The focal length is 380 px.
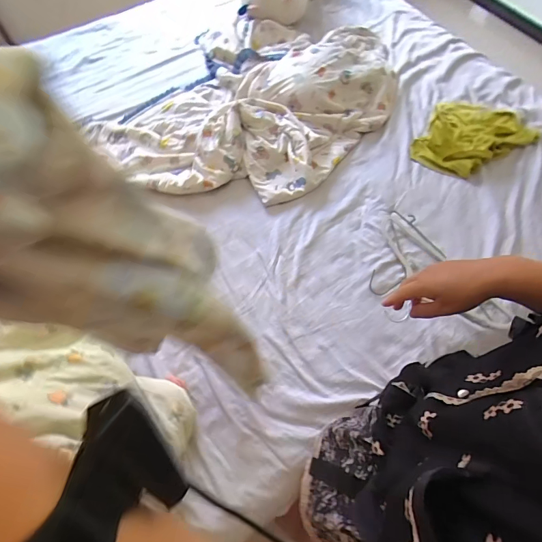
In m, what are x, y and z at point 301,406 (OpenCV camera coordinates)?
(0.066, 0.295, 0.822)

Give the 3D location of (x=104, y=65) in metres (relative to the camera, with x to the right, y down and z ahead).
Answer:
(-0.615, -0.755, 1.407)

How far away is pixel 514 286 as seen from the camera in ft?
1.400

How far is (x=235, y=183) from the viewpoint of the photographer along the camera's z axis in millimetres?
1102

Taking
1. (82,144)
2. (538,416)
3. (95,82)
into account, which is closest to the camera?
(538,416)

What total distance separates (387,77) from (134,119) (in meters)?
0.821

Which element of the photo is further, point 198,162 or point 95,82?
point 95,82

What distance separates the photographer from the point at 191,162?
114.0 cm

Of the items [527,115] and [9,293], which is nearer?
[9,293]

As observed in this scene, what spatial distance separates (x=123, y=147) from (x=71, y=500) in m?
1.227

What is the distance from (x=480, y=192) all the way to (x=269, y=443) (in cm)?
82.7

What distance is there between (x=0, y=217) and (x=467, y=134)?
1174mm

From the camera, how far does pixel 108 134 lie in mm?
1238

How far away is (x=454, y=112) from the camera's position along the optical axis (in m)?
1.104

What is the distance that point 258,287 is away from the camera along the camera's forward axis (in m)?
0.974

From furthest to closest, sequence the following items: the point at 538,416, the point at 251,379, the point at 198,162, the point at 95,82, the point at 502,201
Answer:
the point at 95,82
the point at 198,162
the point at 502,201
the point at 251,379
the point at 538,416

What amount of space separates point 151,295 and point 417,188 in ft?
2.793

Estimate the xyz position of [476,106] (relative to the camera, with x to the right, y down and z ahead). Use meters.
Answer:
(0.606, -0.482, 1.113)

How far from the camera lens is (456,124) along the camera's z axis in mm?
1082

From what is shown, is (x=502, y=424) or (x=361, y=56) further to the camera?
(x=361, y=56)

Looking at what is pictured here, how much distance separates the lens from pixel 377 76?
45.03 inches

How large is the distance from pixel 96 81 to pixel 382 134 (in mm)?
1015

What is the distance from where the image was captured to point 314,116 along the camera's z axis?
3.695ft
